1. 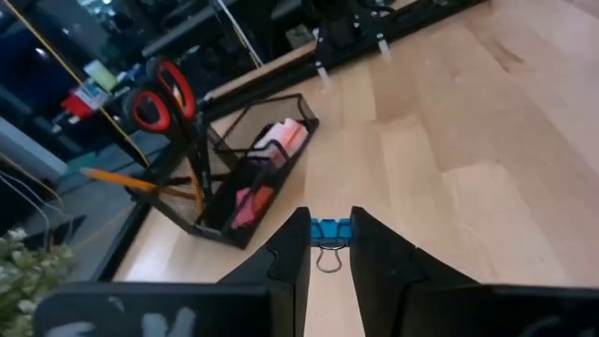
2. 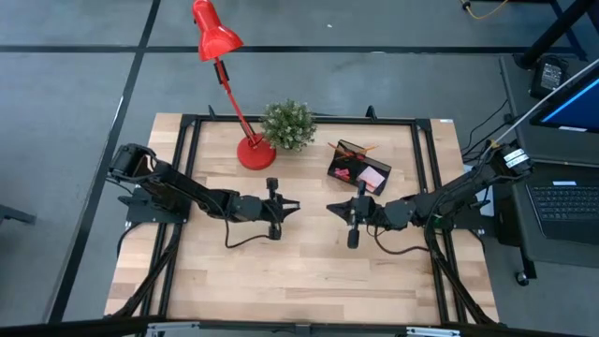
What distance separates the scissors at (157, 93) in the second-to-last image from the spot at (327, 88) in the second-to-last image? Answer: Roughly 27.7 cm.
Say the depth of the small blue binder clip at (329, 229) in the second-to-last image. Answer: Roughly 10.2 cm.
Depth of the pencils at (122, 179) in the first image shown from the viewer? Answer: Roughly 27.5 cm.
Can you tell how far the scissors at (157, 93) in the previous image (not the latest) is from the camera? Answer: Roughly 28.6 cm.
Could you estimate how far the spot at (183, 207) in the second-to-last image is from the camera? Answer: Roughly 34.4 cm.
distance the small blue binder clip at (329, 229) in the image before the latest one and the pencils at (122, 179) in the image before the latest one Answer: Roughly 24.5 cm.
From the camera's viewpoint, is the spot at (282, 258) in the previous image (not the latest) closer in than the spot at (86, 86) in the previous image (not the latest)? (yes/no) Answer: Yes.
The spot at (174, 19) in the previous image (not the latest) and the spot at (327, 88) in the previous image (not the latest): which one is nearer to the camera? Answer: The spot at (327, 88) in the previous image (not the latest).
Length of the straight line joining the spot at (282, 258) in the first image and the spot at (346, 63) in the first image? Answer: Roughly 49.9 cm.
